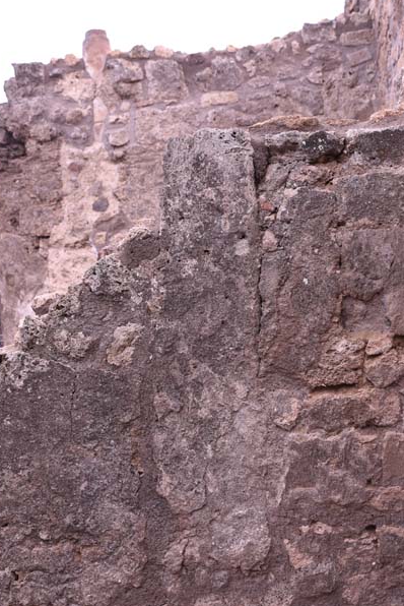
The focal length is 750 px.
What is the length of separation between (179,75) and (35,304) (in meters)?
2.93

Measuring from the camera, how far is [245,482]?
2.25 m

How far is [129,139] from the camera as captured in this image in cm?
492

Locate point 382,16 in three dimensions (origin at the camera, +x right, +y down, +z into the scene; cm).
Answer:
(106, -168, 444)

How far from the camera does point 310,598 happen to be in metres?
2.24

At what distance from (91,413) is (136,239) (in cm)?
53

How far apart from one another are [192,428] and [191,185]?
72 cm

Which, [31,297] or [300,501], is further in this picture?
[31,297]

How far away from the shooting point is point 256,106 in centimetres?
483

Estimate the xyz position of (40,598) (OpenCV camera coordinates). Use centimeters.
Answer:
(-48, 88, 223)

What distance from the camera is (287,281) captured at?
2219 millimetres

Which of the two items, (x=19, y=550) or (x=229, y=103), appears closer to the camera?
(x=19, y=550)

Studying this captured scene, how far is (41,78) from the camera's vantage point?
4.99 meters

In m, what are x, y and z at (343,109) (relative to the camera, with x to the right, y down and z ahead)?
(0.88, -1.20, 4.67)

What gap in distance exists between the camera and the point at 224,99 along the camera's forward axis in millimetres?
4887

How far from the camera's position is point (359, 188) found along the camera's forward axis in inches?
87.3

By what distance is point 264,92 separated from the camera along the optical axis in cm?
482

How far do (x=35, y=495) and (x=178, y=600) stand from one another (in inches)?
21.1

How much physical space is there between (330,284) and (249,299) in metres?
0.25

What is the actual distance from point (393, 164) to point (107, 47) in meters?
3.22

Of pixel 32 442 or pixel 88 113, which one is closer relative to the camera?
pixel 32 442
